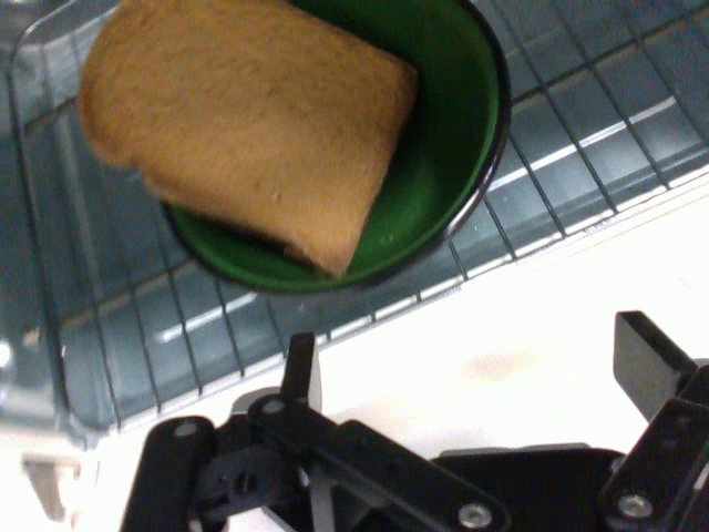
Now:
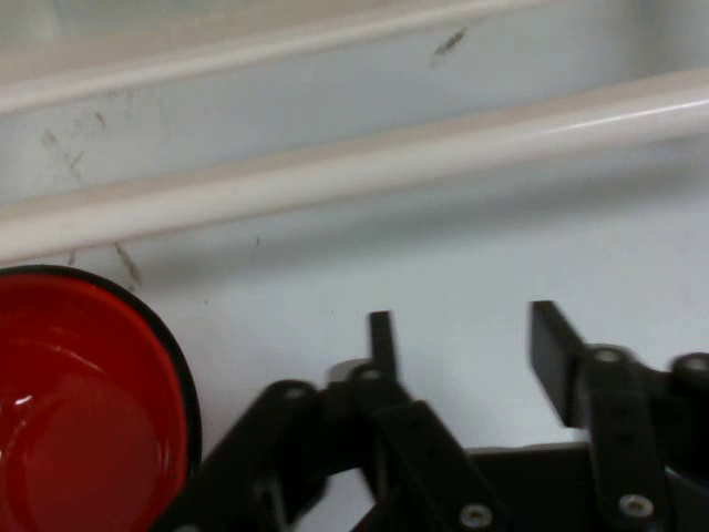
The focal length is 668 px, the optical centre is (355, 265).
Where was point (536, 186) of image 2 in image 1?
out of view
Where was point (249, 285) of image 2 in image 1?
out of view
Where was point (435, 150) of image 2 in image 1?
out of view
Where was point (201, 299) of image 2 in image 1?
out of view
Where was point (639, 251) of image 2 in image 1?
out of view
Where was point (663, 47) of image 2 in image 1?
out of view
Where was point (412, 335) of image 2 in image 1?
out of view
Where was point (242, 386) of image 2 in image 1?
out of view
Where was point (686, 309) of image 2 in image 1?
out of view
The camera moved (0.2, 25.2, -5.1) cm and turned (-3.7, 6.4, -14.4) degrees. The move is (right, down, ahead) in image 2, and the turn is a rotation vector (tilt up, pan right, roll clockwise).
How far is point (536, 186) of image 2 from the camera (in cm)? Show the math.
Match in image 1: out of view, so can't triangulate
Depth by eye ≈ 34.6 cm
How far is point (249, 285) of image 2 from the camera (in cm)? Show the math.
Match in image 1: out of view, so can't triangulate
Depth by eye ≈ 34.4 cm
